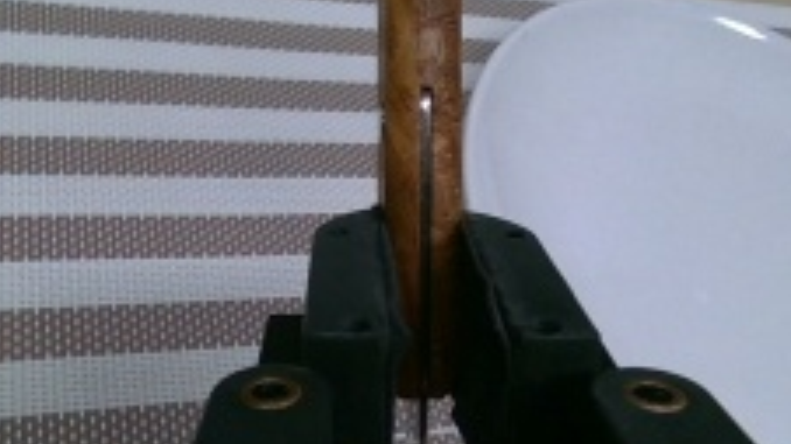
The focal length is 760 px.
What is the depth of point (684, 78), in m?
0.250
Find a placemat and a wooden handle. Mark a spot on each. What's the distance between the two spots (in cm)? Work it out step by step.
Placemat: pixel (180, 43), depth ~ 20.5 cm
Wooden handle: pixel (400, 75), depth ~ 9.8 cm
Gap across the image ~ 6.2 cm
Depth gap = 20.5 - 9.8 = 10.7 cm
Total distance = sqrt(gap across the image**2 + depth gap**2) = sqrt(6.2**2 + 10.7**2) = 12.4 cm
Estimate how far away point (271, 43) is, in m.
0.215
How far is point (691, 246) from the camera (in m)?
0.213
